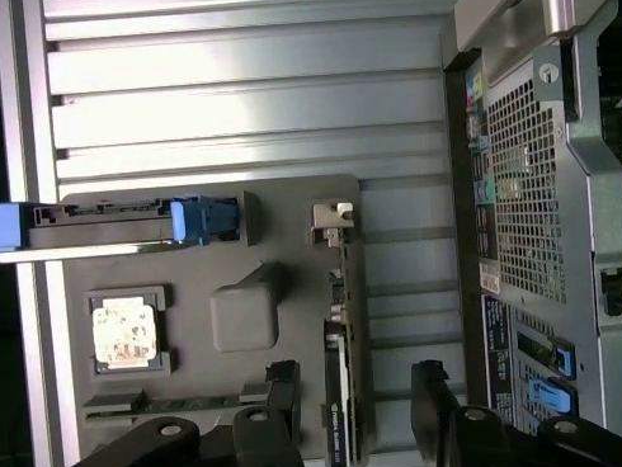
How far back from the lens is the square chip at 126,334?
Around 0.355 m.
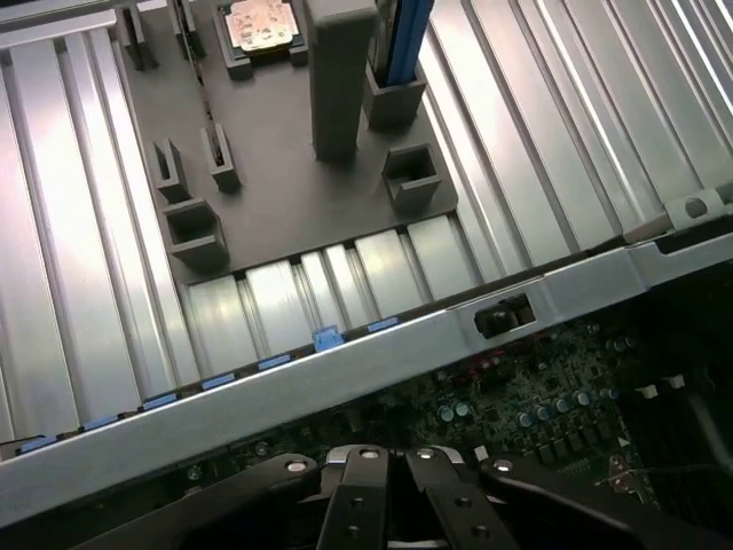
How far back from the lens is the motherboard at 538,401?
Around 0.290 m.
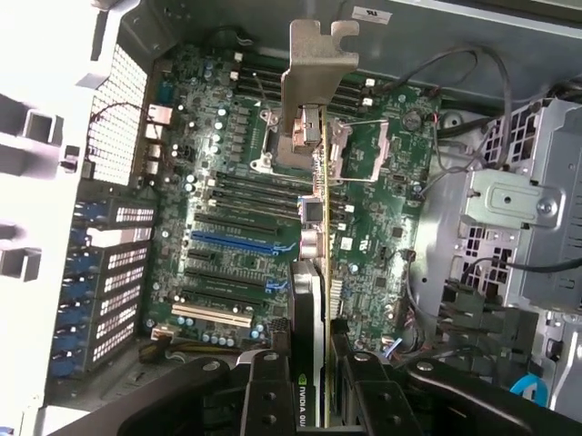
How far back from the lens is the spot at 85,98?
Around 0.242 m.
